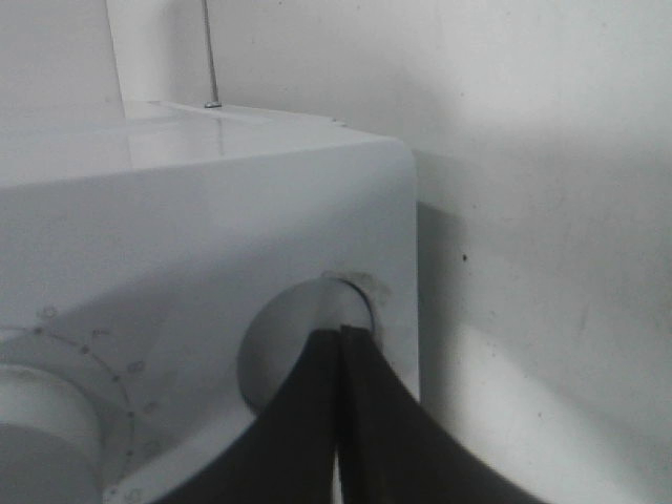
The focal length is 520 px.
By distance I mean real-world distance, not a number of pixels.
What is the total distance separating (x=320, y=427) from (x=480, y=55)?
0.288ft

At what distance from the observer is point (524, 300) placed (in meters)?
0.12

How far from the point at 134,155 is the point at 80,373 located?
1.74 inches

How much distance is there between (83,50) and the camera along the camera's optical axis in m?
0.81

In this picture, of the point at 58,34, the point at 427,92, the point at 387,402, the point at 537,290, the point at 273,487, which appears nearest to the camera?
the point at 273,487

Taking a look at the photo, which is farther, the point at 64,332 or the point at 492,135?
the point at 492,135

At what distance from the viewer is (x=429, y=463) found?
0.07 m

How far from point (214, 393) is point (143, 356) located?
0.02 meters

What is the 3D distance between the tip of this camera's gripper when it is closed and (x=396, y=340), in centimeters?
1.6

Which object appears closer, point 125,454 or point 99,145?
point 125,454

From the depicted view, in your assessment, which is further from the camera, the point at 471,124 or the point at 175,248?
the point at 471,124

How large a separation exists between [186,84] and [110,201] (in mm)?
341

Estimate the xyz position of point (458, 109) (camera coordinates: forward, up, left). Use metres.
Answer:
(0.129, 0.030, -0.030)

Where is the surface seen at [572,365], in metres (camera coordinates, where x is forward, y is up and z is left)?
(0.110, -0.028, -0.049)

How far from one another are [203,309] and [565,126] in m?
0.08

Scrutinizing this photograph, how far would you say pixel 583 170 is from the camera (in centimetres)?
10.0

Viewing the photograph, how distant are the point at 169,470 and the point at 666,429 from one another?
9.4 cm

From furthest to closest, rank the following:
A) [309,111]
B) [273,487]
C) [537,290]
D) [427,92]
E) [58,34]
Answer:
1. [58,34]
2. [309,111]
3. [427,92]
4. [537,290]
5. [273,487]

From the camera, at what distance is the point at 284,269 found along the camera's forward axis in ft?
0.36

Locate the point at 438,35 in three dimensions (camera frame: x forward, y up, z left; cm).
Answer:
(13.1, 4.9, -2.5)

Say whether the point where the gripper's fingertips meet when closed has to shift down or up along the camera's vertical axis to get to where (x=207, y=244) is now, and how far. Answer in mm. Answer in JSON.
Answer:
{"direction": "up", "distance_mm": 29}

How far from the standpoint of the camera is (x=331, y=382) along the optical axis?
9.2 cm

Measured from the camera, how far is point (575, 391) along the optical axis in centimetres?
11.0

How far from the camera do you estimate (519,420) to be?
0.13 metres

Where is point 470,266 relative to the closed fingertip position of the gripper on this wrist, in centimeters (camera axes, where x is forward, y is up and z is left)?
(1.3, 2.3, -3.4)

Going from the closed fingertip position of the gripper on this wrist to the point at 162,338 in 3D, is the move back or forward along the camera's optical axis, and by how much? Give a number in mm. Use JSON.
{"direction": "back", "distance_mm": 20}

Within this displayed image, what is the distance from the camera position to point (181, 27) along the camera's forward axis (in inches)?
15.36
